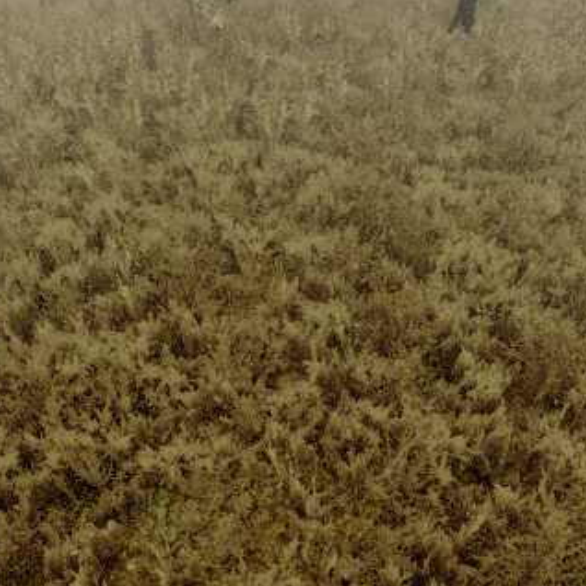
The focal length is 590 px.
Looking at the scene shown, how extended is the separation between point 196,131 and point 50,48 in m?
3.42

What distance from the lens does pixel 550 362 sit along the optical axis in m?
4.49

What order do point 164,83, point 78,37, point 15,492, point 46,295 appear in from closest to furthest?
point 15,492 → point 46,295 → point 164,83 → point 78,37

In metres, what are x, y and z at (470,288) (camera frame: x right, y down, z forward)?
(1.57, -0.03, 5.17)

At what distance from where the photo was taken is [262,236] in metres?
5.65

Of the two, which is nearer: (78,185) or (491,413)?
(491,413)

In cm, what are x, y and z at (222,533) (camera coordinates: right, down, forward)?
(-42, 144, 342)

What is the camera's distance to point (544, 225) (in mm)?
6210

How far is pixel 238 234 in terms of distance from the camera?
5.45m

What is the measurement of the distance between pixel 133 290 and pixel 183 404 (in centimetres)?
115

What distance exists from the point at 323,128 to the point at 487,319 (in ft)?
14.1

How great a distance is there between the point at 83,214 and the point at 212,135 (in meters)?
1.87

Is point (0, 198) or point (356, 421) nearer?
point (356, 421)

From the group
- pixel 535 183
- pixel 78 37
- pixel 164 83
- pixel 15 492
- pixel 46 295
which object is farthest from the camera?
pixel 78 37

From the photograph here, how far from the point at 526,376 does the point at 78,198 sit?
489 cm

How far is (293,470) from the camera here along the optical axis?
12.7 ft

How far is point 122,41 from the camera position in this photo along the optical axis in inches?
393

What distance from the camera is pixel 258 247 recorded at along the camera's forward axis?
5.36 meters

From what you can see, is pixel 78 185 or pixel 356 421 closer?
pixel 356 421

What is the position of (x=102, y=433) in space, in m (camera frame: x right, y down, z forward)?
(-1.28, 0.96, 3.93)

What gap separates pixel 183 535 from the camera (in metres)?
3.74

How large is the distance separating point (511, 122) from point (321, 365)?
15.1ft

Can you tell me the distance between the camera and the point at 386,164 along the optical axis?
7.07 meters
